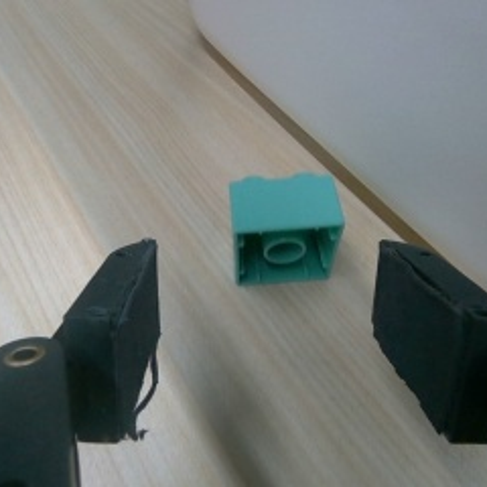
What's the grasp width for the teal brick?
3.1 centimeters.
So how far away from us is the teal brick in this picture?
12.4 centimeters.
